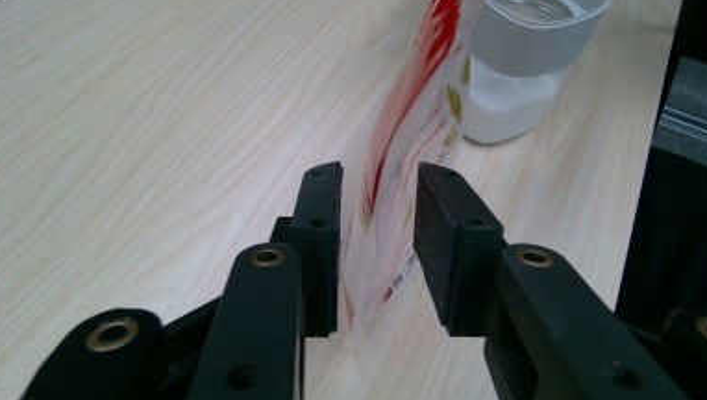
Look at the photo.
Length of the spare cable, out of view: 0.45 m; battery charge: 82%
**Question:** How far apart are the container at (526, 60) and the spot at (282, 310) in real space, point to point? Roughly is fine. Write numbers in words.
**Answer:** Twenty-three centimetres

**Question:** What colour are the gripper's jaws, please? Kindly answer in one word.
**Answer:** Black

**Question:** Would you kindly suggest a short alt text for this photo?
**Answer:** Black gripper around a packet

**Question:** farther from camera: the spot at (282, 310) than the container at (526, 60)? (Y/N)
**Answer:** N

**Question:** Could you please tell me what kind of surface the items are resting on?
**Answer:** A light wood-grain tabletop

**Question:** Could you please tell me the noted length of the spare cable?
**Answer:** 0.45 m

